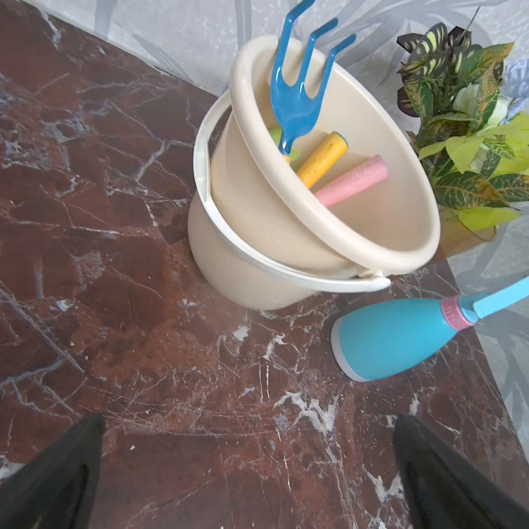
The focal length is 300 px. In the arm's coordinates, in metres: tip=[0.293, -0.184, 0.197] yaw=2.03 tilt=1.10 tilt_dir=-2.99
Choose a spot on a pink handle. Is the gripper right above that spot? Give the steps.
Pink handle: pixel (350, 180)
Where the gripper would land: (123, 446)
Error right in the picture ≈ 0.156 m
Error up in the picture ≈ 0.225 m
Picture right, in the arm's axes = (cos(yaw), sin(yaw)) = (cos(2.03), sin(2.03)) = (-0.443, 0.896)
Picture up, in the arm's axes = (-sin(yaw), cos(yaw)) = (-0.896, -0.443)
Move = error right × picture right + error up × picture up = 0.156 × (-0.443, 0.896) + 0.225 × (-0.896, -0.443) = (-0.271, 0.040) m
Goal = tip + move = (0.293, -0.184) + (-0.271, 0.040) = (0.022, -0.144) m
Length of the move = √((-0.271)² + 0.040²) = 0.274 m
Lined up (within 0.02 m)? 0.274 ≥ 0.02, so no
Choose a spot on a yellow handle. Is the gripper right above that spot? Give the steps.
Yellow handle: pixel (320, 158)
Where the gripper would land: (123, 446)
Error right in the picture ≈ 0.129 m
Error up in the picture ≈ 0.253 m
Picture right, in the arm's axes = (cos(yaw), sin(yaw)) = (cos(2.03), sin(2.03)) = (-0.443, 0.896)
Picture up, in the arm's axes = (-sin(yaw), cos(yaw)) = (-0.896, -0.443)
Move = error right × picture right + error up × picture up = 0.129 × (-0.443, 0.896) + 0.253 × (-0.896, -0.443) = (-0.284, 0.004) m
Goal = tip + move = (0.293, -0.184) + (-0.284, 0.004) = (0.009, -0.180) m
Length of the move = √((-0.284)² + 0.004²) = 0.284 m
Lined up (within 0.02 m)? 0.284 ≥ 0.02, so no
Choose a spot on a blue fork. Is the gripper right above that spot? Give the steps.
Blue fork: pixel (295, 106)
Where the gripper would land: (123, 446)
Error right in the picture ≈ 0.071 m
Error up in the picture ≈ 0.254 m
Picture right, in the arm's axes = (cos(yaw), sin(yaw)) = (cos(2.03), sin(2.03)) = (-0.443, 0.896)
Picture up, in the arm's axes = (-sin(yaw), cos(yaw)) = (-0.896, -0.443)
Move = error right × picture right + error up × picture up = 0.071 × (-0.443, 0.896) + 0.254 × (-0.896, -0.443) = (-0.259, -0.049) m
Goal = tip + move = (0.293, -0.184) + (-0.259, -0.049) = (0.034, -0.233) m
Length of the move = √((-0.259)² + (-0.049)²) = 0.264 m
Lined up (within 0.02 m)? 0.264 ≥ 0.02, so no
